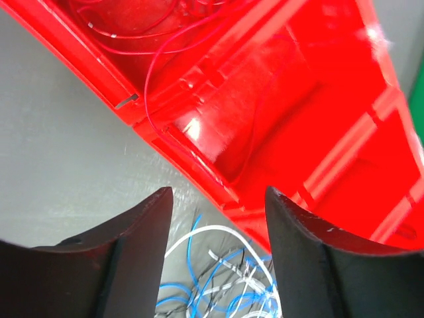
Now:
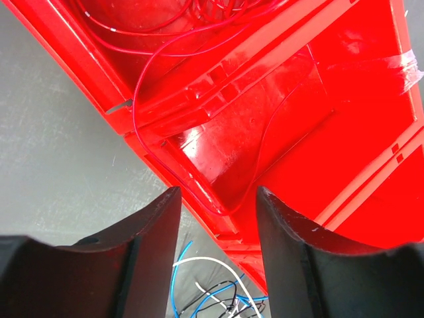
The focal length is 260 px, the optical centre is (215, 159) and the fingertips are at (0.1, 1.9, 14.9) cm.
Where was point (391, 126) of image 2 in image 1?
[367, 93]
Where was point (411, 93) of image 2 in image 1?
[381, 61]
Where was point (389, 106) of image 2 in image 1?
[364, 74]
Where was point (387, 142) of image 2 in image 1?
[365, 108]
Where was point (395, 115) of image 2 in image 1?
[369, 82]
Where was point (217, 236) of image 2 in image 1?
[223, 206]
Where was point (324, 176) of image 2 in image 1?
[312, 145]
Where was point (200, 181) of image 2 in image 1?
[203, 160]
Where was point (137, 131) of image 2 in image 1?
[150, 119]
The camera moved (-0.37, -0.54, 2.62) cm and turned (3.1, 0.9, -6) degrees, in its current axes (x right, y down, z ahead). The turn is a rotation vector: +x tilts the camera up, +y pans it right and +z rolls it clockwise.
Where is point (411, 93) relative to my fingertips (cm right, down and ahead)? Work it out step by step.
Same point in image 1: (381, 61)
Lens distortion: small
With the camera's turn undone = (381, 61) rotated by (-3.1, -0.9, 6) degrees = (381, 95)
Shift in x = 381 - 411 = -30 px
Pixels from centre = 381 - 215 = 166 px
Depth = (focal length * move right - pixels from centre * move ahead) / shift = (260 * (-0.37) - 166 * 2.62) / (-30) = (-96.2 - 434.92) / (-30) = -531.12 / (-30) = 17.7 cm
Right of the camera ≈ 13.5 cm
Down from the camera ≈ -4.5 cm
Offset = (right, down, depth) - fingertips = (13.5, -4.5, 17.7) - (0.1, 1.9, 14.9) = (13.4, -6.4, 2.8) cm
Between the fingers? no
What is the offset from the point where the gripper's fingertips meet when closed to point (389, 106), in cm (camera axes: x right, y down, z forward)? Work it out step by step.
Same point in image 1: (364, 74)
Lens distortion: small
With the camera's turn undone = (364, 74) rotated by (-3.1, -0.9, 6) degrees = (364, 105)
Shift in x = 364 - 389 = -25 px
Pixels from centre = 364 - 215 = 149 px
Depth = (focal length * move right - pixels from centre * move ahead) / shift = (260 * (-0.37) - 149 * 2.62) / (-25) = (-96.2 - 390.38) / (-25) = -486.58 / (-25) = 19.5 cm
Right of the camera ≈ 13.3 cm
Down from the camera ≈ -4.0 cm
Offset = (right, down, depth) - fingertips = (13.3, -4.0, 19.5) - (0.1, 1.9, 14.9) = (13.2, -5.9, 4.6) cm
Between the fingers? no
